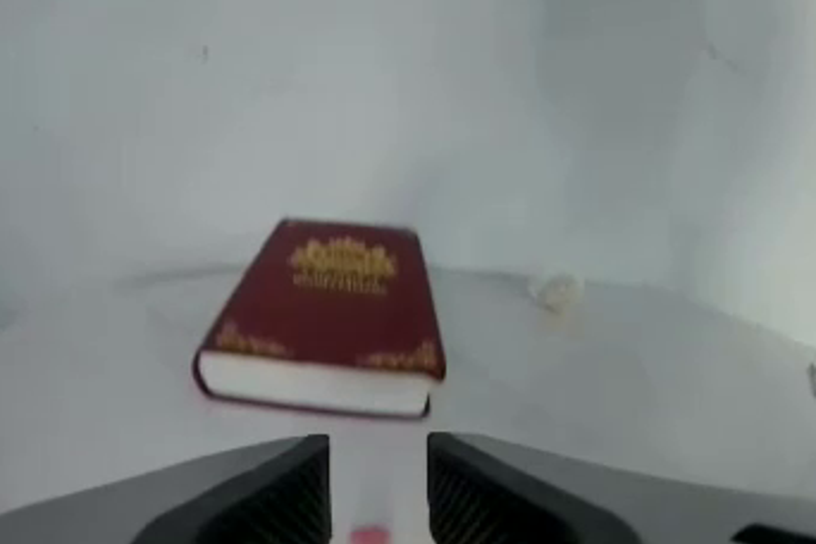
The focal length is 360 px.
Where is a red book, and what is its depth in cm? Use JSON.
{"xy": [320, 318], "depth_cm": 24.7}
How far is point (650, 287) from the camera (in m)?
0.439
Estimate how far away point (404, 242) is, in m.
0.367
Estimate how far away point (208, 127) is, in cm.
34.7
